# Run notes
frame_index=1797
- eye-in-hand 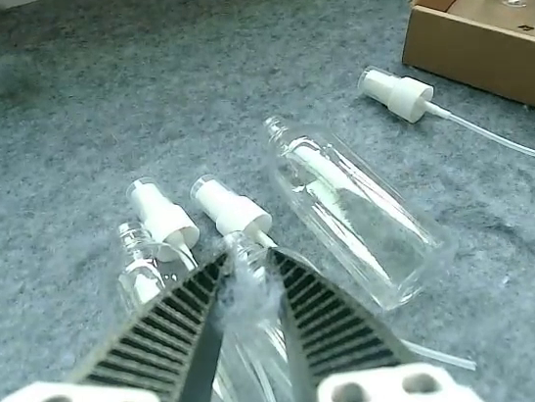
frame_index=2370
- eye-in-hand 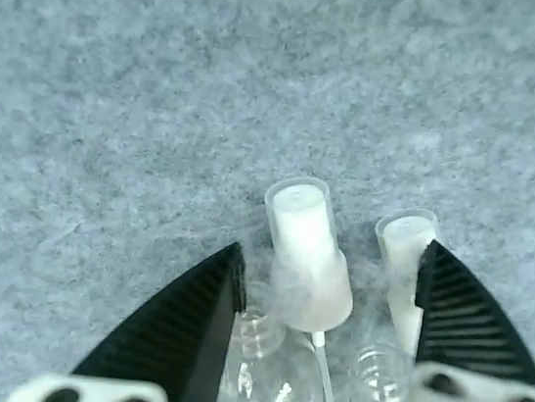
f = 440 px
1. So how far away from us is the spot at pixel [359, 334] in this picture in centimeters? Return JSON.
{"answer_cm": 15.8}
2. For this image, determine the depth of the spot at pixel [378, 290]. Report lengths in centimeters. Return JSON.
{"answer_cm": 14.8}
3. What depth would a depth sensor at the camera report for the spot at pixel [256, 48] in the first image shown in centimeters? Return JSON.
{"answer_cm": 32.4}
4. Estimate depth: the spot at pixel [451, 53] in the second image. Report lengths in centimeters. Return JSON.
{"answer_cm": 11.1}
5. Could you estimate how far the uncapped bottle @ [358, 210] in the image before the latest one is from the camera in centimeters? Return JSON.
{"answer_cm": 23.1}
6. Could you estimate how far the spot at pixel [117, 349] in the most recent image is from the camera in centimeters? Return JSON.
{"answer_cm": 8.9}
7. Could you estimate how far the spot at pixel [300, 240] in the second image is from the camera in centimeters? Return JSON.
{"answer_cm": 12.0}
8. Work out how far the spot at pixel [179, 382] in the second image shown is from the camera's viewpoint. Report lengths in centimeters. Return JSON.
{"answer_cm": 8.2}
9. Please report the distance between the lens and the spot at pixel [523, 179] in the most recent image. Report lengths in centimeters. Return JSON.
{"answer_cm": 12.6}
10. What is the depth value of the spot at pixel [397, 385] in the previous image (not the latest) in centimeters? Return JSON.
{"answer_cm": 7.6}
